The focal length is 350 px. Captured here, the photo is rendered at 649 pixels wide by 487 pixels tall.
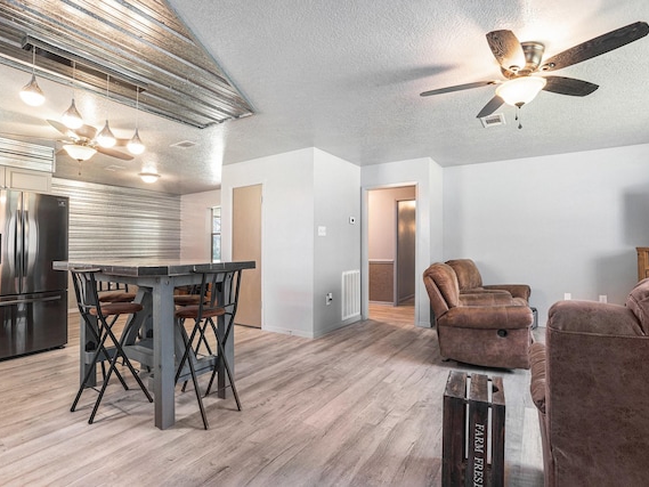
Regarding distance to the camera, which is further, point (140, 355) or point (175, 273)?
point (140, 355)

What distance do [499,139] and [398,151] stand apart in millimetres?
1215

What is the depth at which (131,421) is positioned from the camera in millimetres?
2310

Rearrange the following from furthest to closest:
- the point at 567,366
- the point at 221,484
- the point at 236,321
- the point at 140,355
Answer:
the point at 236,321, the point at 140,355, the point at 221,484, the point at 567,366

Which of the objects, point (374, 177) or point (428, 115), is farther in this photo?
point (374, 177)

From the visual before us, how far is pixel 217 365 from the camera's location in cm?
260

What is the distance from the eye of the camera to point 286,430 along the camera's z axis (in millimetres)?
2194

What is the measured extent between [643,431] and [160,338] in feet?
7.57

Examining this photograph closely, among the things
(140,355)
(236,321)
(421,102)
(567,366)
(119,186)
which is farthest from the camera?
(119,186)

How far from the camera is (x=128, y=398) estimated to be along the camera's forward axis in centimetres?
265

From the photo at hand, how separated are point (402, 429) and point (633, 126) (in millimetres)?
4084

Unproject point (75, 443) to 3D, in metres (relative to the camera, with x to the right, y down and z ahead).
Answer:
(-1.44, 1.16, 2.05)

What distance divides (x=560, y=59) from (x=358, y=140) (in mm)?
2348

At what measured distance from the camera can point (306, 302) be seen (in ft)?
14.8

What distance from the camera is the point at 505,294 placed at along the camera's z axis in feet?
14.0

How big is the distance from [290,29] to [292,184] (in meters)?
2.63

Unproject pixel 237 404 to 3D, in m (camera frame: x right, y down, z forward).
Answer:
(-0.60, 1.12, 2.46)

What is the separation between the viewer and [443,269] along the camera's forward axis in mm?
3545

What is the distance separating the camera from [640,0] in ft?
6.29

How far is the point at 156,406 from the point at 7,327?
2.57m

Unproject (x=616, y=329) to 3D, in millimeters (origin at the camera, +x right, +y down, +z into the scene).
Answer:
(902, 264, 1098)

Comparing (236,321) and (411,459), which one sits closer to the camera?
(411,459)

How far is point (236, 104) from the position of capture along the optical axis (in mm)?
3168
